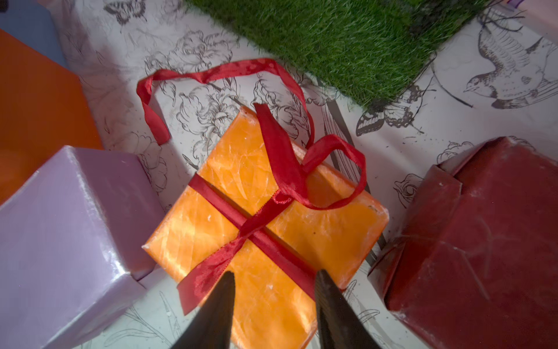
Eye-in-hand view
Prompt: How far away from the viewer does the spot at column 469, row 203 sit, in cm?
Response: Somewhere near 12.6 centimetres.

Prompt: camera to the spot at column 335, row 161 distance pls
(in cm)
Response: That's 21.8 centimetres.

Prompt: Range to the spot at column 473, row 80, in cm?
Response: 21.1 centimetres, roughly.

